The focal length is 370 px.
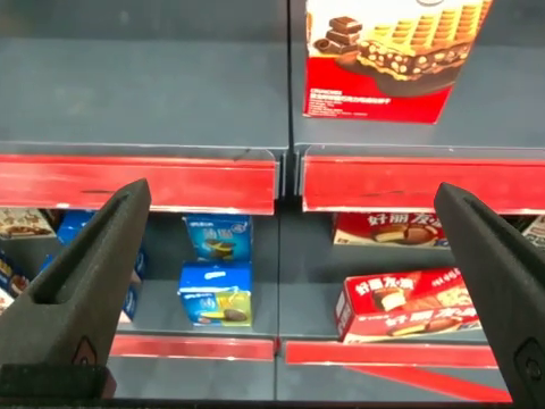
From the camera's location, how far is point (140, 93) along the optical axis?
0.947 feet

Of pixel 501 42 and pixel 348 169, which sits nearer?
pixel 348 169

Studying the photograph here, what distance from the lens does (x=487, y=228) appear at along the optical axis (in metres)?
0.101

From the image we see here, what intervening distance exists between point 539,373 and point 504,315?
1.5cm

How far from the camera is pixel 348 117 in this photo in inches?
10.28

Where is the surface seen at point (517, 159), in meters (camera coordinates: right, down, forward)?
(0.162, -0.030, 0.246)

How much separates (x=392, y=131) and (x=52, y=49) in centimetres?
30.1

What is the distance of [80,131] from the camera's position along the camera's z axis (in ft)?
0.865

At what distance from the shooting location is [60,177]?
25.7 cm

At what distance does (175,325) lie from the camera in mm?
581

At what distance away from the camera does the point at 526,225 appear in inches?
22.77

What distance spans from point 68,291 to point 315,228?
24.31 inches

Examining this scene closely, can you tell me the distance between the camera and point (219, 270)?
0.503 meters

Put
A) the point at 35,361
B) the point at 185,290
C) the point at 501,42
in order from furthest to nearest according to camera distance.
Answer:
the point at 185,290, the point at 501,42, the point at 35,361

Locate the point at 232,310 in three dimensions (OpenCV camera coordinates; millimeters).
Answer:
(-58, 153, 532)

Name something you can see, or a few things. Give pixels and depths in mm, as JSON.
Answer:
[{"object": "red lip", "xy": [89, 176], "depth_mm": 256}, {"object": "red-and-white wafer box", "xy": [390, 57], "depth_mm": 220}]

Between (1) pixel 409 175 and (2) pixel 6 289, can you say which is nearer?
(1) pixel 409 175

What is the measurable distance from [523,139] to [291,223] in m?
0.467
